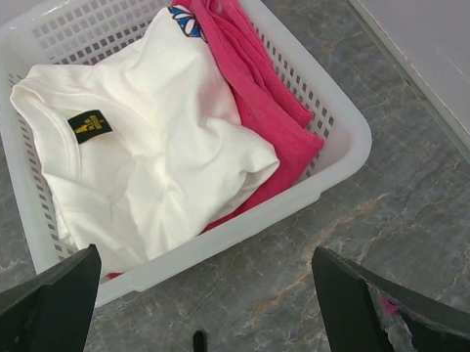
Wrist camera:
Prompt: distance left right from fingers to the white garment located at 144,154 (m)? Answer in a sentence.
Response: In the left-right direction, the white garment located at 144,154 is displaced from the claw by 0.060 m to the left.

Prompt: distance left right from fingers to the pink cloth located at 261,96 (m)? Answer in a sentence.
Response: In the left-right direction, the pink cloth located at 261,96 is displaced from the claw by 0.047 m to the right.

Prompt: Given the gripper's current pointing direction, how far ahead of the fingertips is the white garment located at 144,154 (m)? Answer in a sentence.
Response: The gripper's remaining advance to be level with the white garment located at 144,154 is 0.194 m.

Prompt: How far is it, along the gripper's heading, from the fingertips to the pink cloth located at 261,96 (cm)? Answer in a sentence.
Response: The forward distance from the fingertips along the tool axis to the pink cloth located at 261,96 is 19.9 cm.

